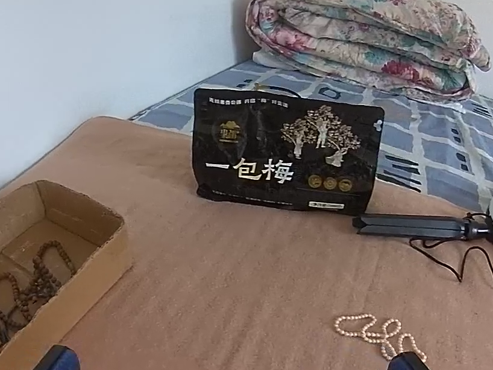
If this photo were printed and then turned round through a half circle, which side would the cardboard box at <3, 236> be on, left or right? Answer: right
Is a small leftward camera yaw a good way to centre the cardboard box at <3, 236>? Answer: yes
